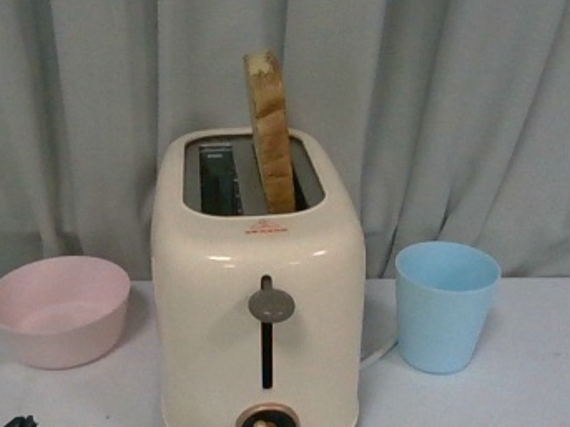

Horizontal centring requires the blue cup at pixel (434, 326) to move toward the left.
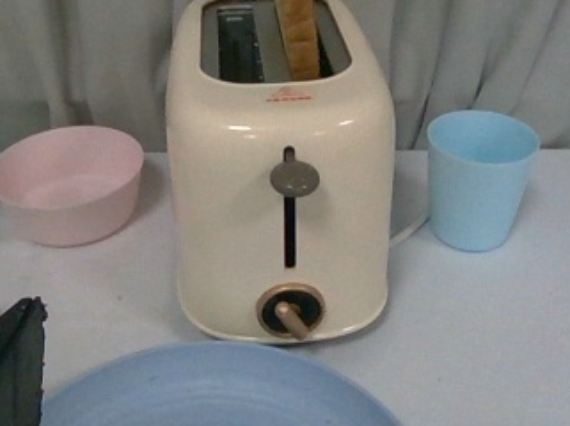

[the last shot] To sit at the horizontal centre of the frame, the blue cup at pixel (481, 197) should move left.
